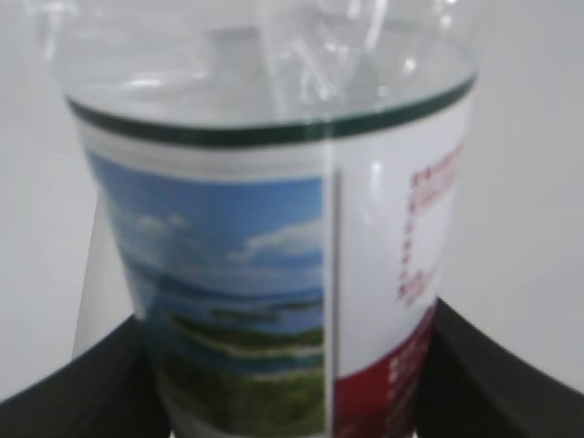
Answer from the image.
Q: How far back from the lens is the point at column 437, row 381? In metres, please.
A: Roughly 0.09 m.
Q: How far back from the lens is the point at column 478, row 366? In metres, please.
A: Roughly 0.08 m.
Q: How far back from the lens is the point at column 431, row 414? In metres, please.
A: Roughly 0.09 m.
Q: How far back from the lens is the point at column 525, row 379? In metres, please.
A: Roughly 0.07 m.
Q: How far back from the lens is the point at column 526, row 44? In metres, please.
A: Roughly 0.27 m.
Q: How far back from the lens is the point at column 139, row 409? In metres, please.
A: Roughly 0.08 m.
